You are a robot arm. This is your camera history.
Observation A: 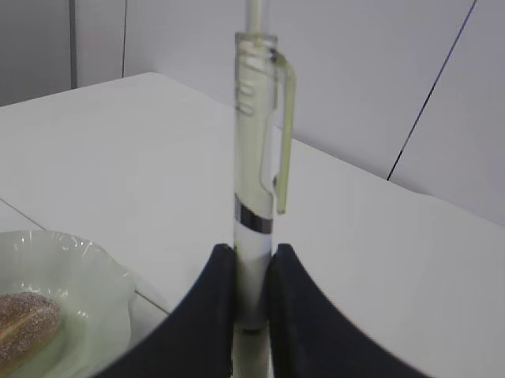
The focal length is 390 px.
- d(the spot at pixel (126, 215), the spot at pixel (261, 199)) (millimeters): 517
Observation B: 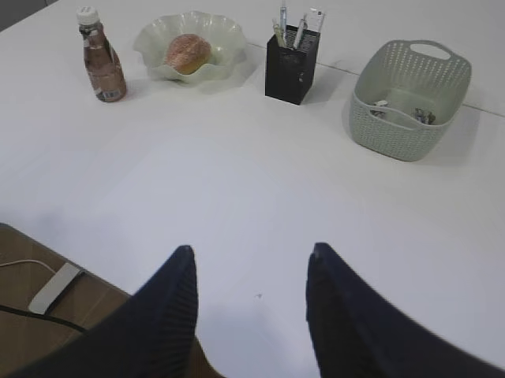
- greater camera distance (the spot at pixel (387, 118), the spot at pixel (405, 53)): spot at pixel (405, 53)
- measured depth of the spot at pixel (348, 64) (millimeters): 794
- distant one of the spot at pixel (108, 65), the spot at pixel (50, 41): spot at pixel (50, 41)
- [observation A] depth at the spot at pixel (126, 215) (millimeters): 584
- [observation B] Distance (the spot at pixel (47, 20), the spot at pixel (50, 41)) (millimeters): 103
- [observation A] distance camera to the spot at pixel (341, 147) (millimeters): 910
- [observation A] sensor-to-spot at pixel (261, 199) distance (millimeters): 108
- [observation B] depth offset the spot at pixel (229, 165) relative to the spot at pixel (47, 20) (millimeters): -307
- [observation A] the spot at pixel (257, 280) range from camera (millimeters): 113
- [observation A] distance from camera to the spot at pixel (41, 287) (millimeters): 439
